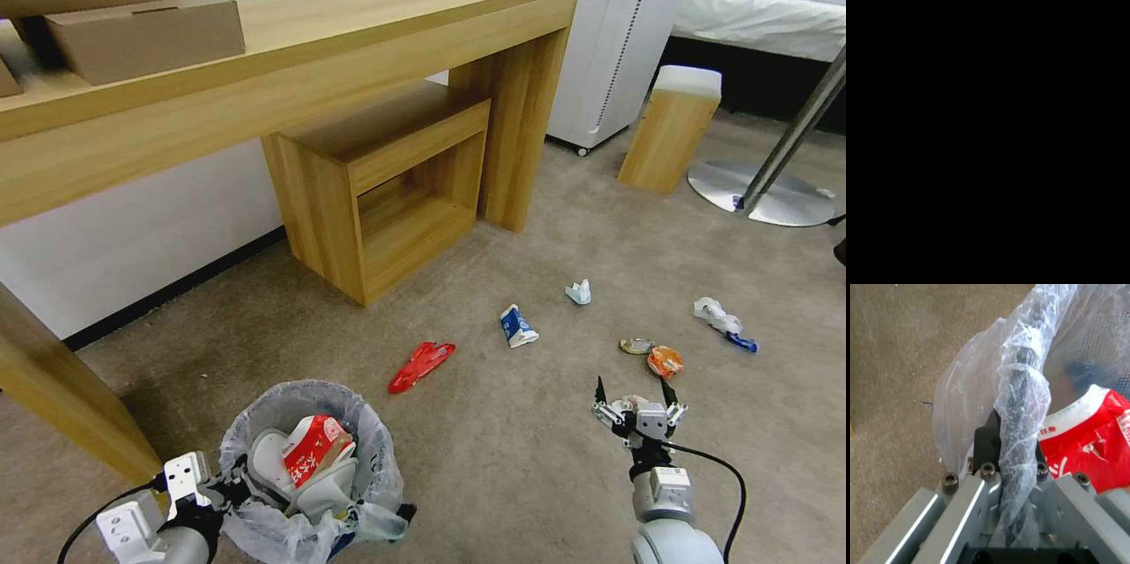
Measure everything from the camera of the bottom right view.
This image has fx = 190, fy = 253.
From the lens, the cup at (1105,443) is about 6.9 in away.
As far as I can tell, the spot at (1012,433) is 3.9 in from the camera.
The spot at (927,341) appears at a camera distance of 18.7 in.
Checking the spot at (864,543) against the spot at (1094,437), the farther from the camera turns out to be the spot at (864,543).
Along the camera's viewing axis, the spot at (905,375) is 17.0 in out.
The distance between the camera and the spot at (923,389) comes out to 17.1 in.
